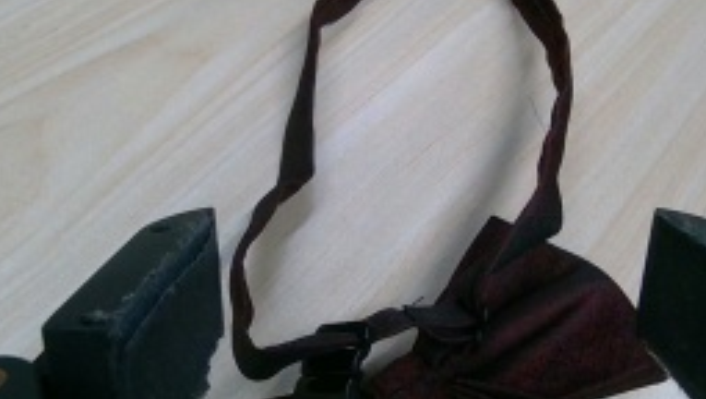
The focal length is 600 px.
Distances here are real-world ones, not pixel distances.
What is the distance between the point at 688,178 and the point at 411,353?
0.115m

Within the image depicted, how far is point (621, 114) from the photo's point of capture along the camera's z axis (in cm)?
19.9

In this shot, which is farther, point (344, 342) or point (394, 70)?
point (394, 70)

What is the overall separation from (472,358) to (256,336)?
0.054m

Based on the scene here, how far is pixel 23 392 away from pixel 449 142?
0.479ft

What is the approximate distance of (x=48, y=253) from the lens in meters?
0.159

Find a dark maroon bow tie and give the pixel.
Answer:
(513, 344)

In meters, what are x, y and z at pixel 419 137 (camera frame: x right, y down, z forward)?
(0.021, -0.019, 0.187)

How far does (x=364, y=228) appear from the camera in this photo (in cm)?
17.0

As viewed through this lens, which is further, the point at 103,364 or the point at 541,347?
the point at 541,347

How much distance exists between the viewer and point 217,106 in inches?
7.36

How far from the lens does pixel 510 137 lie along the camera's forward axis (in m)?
0.190

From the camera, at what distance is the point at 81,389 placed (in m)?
0.065

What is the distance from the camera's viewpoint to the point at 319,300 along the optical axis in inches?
6.23

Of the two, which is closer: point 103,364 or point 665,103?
point 103,364

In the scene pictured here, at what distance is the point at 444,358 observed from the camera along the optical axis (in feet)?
0.434

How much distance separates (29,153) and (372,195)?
9.8 cm

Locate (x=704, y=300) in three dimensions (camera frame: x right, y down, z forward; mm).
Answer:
(47, 14, 78)
